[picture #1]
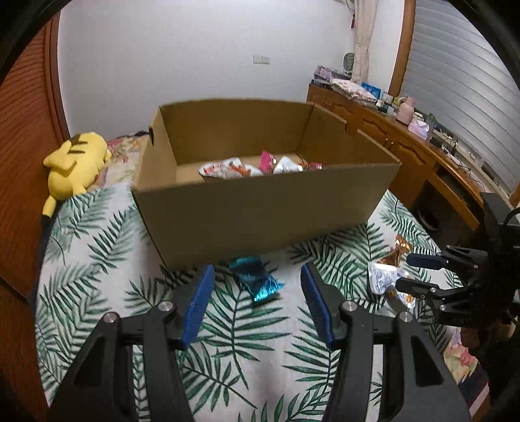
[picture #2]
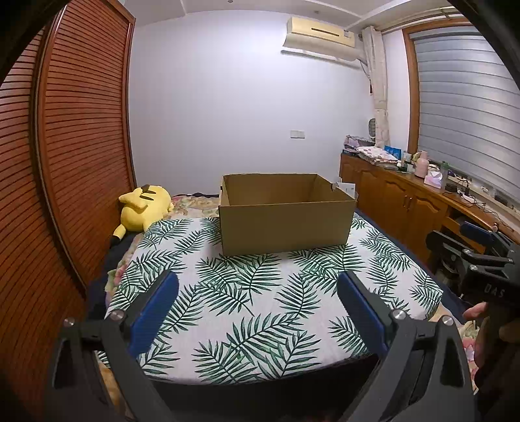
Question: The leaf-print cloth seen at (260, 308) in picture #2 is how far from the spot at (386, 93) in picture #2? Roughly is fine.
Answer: 243 centimetres.

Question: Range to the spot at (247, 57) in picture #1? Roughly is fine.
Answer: 141 centimetres.

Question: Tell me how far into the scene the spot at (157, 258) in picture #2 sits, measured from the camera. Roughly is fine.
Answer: 41 centimetres.

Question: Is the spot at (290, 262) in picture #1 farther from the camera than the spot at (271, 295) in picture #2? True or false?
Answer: False.

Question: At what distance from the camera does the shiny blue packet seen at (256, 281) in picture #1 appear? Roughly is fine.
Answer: 20 centimetres.

